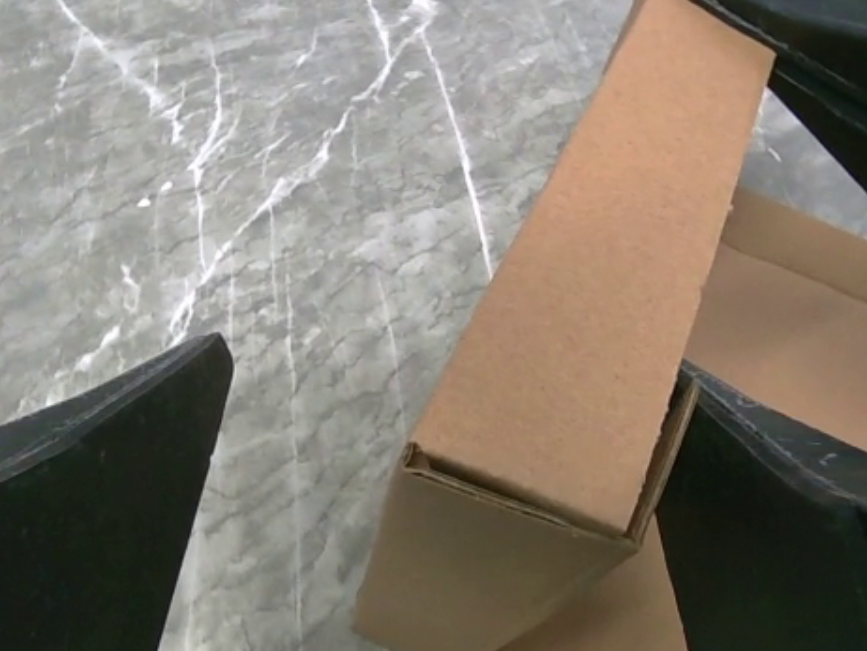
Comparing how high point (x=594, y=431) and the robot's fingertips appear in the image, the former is lower.
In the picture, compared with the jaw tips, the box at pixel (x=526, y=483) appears lower.
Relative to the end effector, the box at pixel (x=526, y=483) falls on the right.
